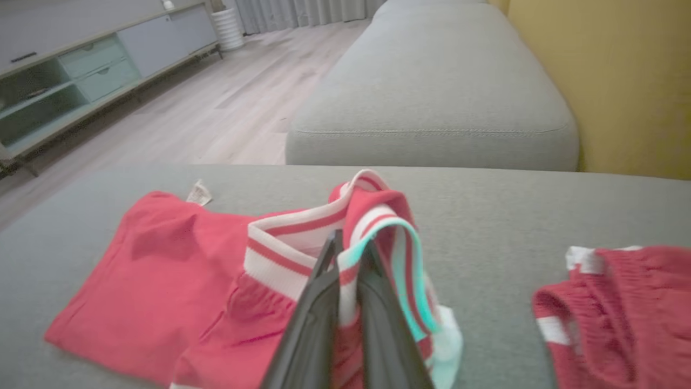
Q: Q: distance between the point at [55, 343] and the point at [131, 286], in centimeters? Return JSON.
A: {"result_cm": 7.1}
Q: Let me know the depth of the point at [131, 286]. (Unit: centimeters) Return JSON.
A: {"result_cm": 24.5}
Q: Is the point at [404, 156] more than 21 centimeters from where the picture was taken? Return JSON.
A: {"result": true}
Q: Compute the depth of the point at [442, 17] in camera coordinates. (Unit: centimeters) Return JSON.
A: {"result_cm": 95.0}
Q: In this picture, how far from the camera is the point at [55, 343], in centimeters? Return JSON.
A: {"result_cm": 21.2}
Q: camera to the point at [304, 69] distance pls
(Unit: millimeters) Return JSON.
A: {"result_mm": 1966}
